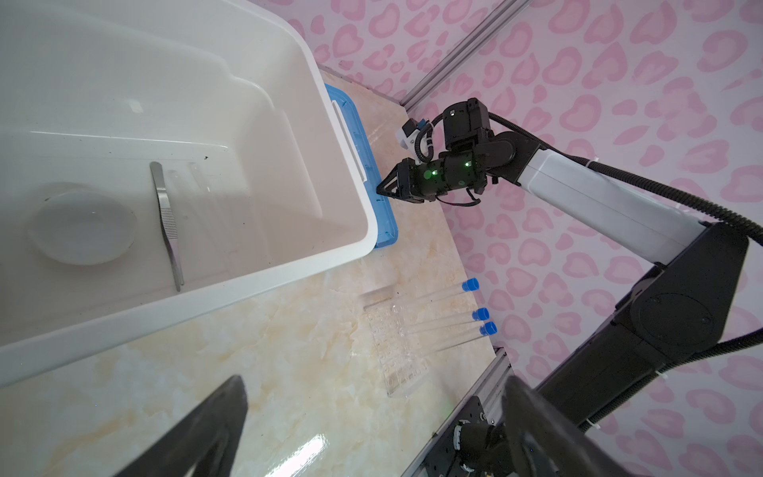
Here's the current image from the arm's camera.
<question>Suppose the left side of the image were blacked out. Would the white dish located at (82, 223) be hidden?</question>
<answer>yes</answer>
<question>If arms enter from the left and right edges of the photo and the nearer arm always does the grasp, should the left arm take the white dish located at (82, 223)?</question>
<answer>yes</answer>
